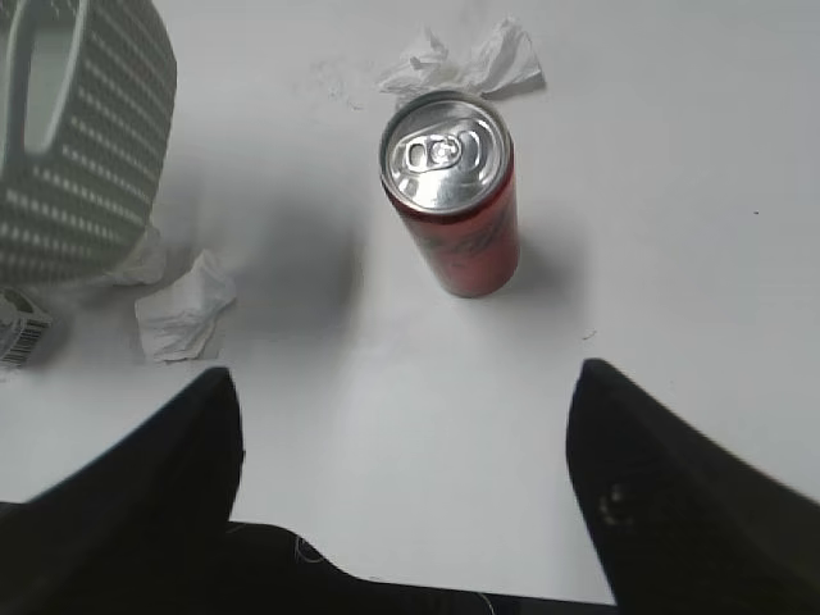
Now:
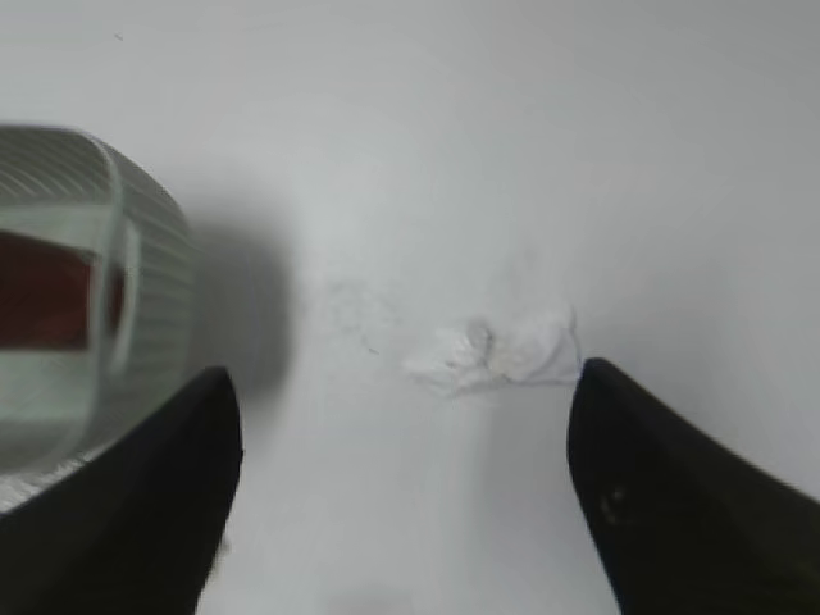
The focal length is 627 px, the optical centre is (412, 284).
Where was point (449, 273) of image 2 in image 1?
[413, 33]
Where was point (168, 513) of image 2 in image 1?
on the gripper
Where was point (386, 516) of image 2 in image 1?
[384, 242]
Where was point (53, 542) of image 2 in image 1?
on the gripper
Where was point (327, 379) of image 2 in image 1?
[318, 139]
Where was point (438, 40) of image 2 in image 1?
out of view
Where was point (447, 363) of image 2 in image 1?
[413, 63]
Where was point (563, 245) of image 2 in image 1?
out of view
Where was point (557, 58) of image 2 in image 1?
out of view
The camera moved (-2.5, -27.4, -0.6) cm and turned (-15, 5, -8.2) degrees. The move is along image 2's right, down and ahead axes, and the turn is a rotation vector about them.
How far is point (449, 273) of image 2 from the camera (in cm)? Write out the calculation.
In image 1: (413, 33)
Lens distortion: small
Corrected for the turn = (413, 33) rotated by (15, -5, 8.2) degrees = (409, -186)
Parallax in y = -186 - 273 = -459 px
Pixels from centre = -186 - 284 = -470 px
Depth = (focal length * move down - pixels from centre * move ahead) / parallax = (627 * (-27.4) - (-470) * (-0.6)) / (-459) = (-17179.8 - 282) / (-459) = -17461.8 / (-459) = 38.0 cm
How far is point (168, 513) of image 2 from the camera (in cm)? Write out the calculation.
In image 1: it moves with the camera, so can't triangulate
Depth ~ 8.9 cm
